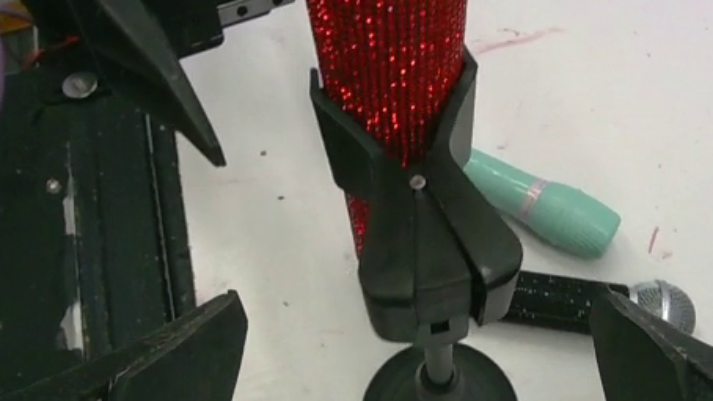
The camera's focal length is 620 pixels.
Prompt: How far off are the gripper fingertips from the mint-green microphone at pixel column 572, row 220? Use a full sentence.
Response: The distance separating the mint-green microphone at pixel column 572, row 220 from the fingertips is 318 millimetres.

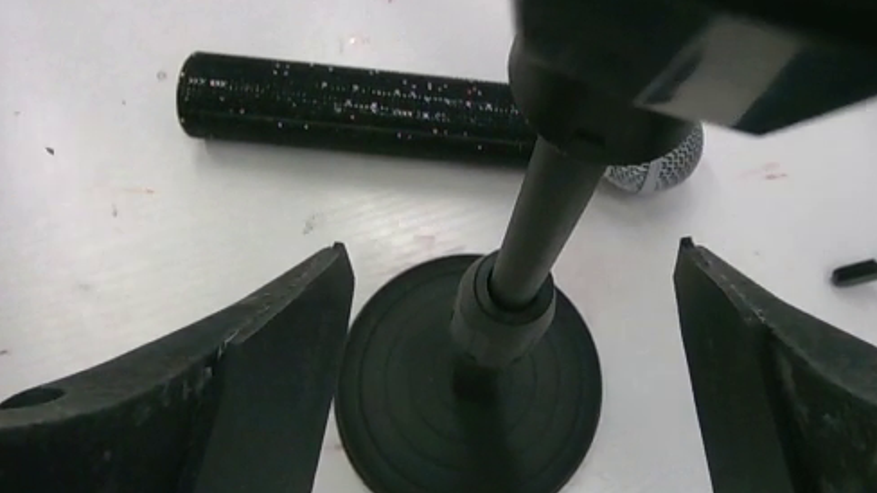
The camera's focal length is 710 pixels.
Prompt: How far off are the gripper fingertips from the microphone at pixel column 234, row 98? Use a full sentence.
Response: The distance separating the microphone at pixel column 234, row 98 from the fingertips is 202 millimetres.

